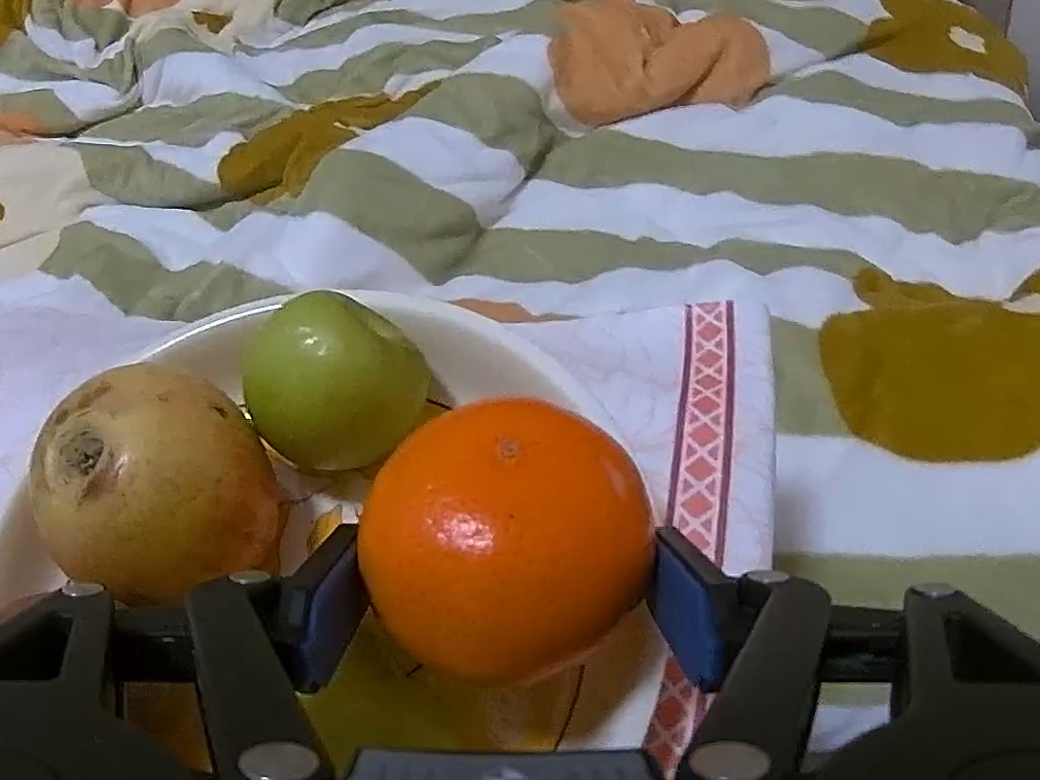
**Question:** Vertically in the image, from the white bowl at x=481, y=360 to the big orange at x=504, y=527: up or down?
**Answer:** Down

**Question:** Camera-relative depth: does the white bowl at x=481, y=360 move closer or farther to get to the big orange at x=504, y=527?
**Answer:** Closer

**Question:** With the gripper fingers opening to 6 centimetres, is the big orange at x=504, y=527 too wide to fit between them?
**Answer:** No

